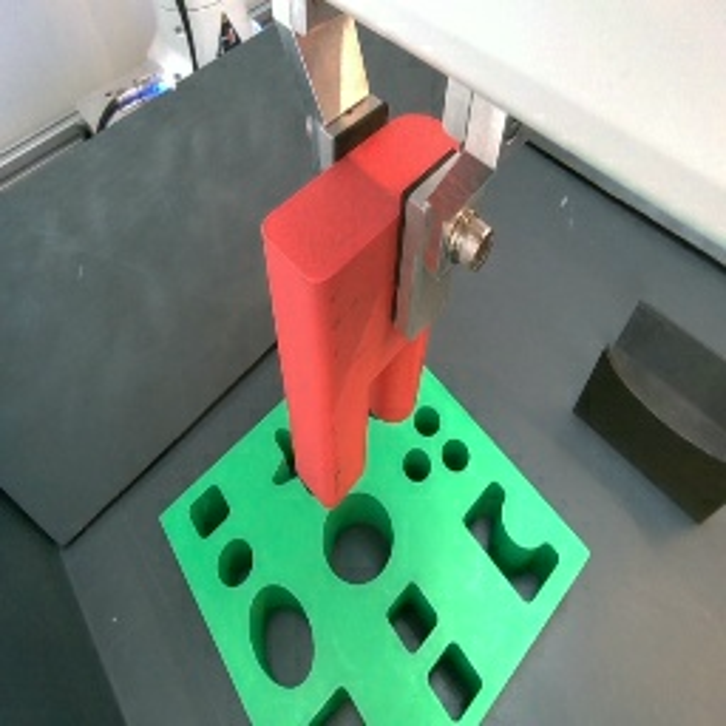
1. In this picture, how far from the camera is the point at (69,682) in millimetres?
311
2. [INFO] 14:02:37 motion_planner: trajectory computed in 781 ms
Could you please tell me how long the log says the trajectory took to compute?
781 ms
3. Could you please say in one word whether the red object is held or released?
Held
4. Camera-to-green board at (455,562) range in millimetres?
318
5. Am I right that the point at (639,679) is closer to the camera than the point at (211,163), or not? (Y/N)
Y
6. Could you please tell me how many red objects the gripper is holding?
The gripper is holding one red object.
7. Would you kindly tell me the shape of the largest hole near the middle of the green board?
Round, like a circle.
